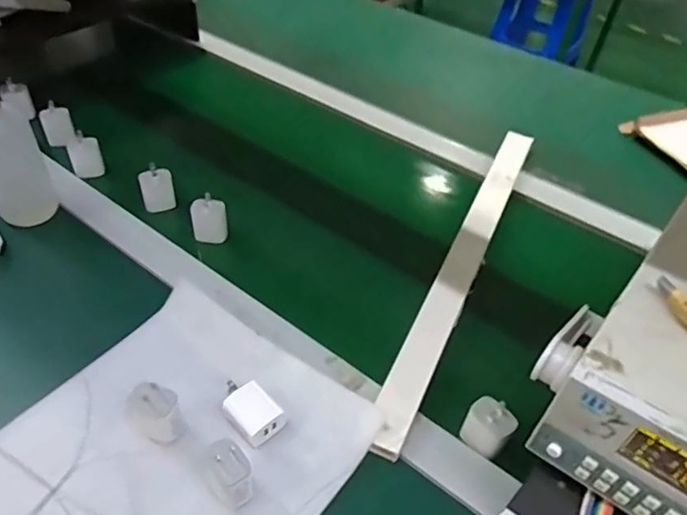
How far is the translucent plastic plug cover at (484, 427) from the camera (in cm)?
51.9
